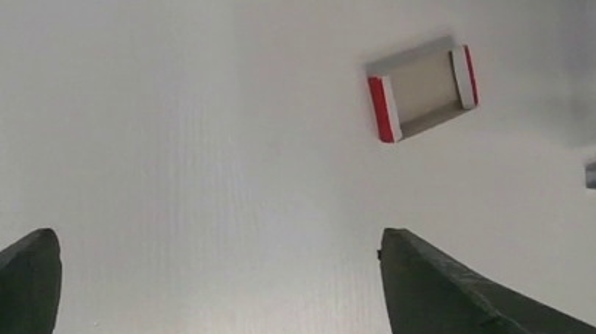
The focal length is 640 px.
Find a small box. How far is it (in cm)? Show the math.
Pixel: (420, 80)
Edge pixels: (410, 50), (435, 126)
Apparent size = √((435 - 410)² + (126 - 50)²) = 80 px
Physical size ≈ 4.6 cm
Distance = focal length × physical size / apparent size = 640 × 4.6 / 80 = 36.8 cm
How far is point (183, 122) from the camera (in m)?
0.30
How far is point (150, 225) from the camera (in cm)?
30.0
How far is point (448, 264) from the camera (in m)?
0.12
